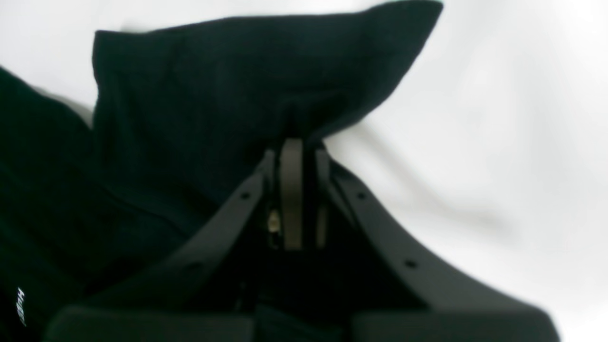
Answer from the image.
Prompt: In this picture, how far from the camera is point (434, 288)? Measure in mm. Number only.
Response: 49

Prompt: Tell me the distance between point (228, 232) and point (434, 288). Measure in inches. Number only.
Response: 1.9

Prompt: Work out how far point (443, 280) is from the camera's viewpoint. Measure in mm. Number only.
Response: 51

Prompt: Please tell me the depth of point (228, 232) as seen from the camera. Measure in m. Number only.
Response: 0.066

